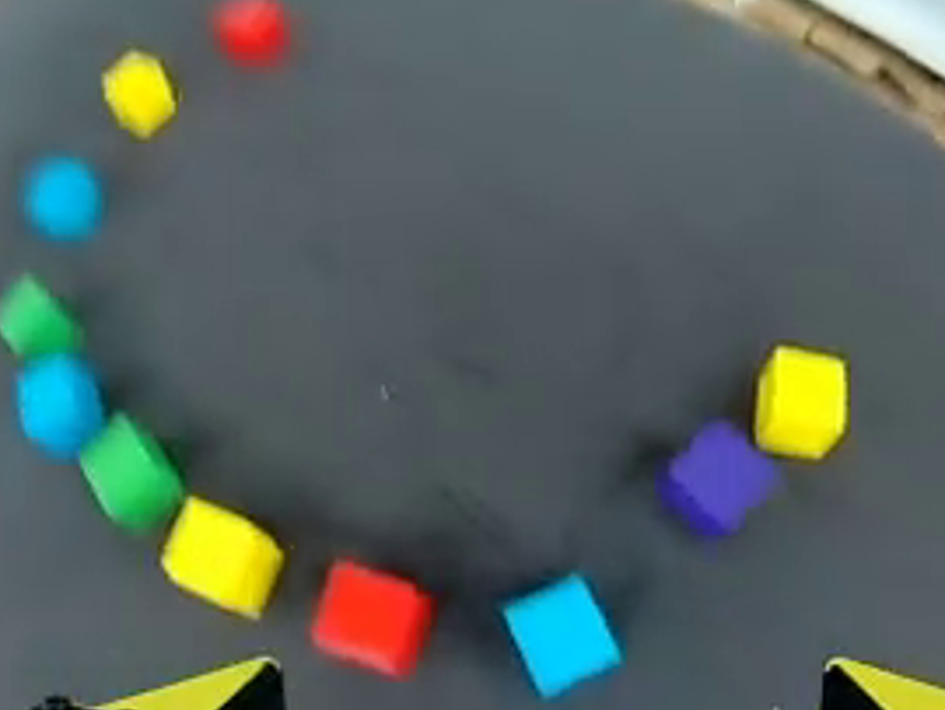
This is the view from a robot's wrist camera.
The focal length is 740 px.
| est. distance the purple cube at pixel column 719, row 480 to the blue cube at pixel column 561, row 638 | 81 millimeters |
